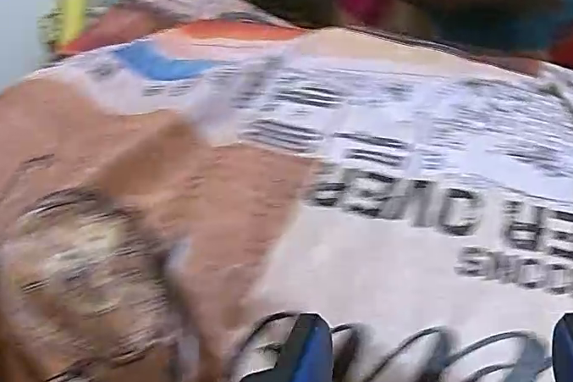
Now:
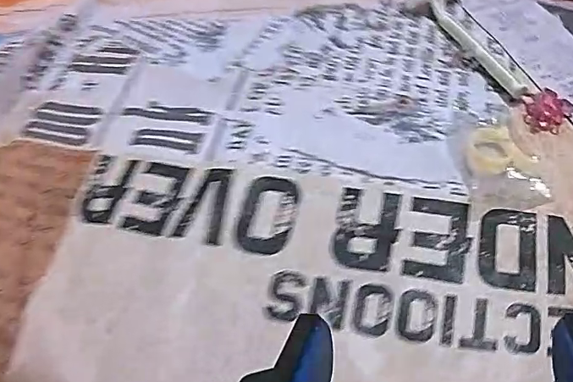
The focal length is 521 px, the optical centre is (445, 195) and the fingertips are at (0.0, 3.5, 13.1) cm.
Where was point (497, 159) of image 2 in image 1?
out of view
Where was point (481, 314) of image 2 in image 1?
out of view
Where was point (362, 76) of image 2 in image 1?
[514, 131]
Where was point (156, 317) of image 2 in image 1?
[378, 269]
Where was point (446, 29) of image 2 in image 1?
[568, 104]
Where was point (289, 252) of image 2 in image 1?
[474, 236]
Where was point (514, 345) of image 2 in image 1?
out of view
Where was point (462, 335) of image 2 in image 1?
out of view
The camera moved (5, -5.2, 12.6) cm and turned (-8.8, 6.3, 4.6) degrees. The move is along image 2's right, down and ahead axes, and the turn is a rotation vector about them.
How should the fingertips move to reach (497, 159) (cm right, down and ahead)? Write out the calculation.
Same point in image 1: out of view, so can't triangulate
Depth by eye ~ 26.2 cm
Right of the camera = (x - centre x) * depth / focal length = (497 - 445) * 26.2 / 521 = 2.6 cm
Down from the camera = (y - centre y) * depth / focal length = (159 - 195) * 26.2 / 521 = -1.8 cm
From the fingertips = (right, down, depth) - fingertips = (2.6, -1.8, 26.2) - (0.0, 3.5, 13.1) = (2.6, -5.3, 13.1) cm
Would closing now pinch that exact spot? no
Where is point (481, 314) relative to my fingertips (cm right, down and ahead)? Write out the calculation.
Same point in image 1: out of view, so can't triangulate
Depth by eye ~ 21.6 cm
Right of the camera = (x - centre x) * depth / focal length = (481 - 445) * 21.6 / 521 = 1.5 cm
Down from the camera = (y - centre y) * depth / focal length = (314 - 195) * 21.6 / 521 = 4.9 cm
From the fingertips = (right, down, depth) - fingertips = (1.5, 4.9, 21.6) - (0.0, 3.5, 13.1) = (1.5, 1.4, 8.5) cm
Would closing now pinch that exact spot? no
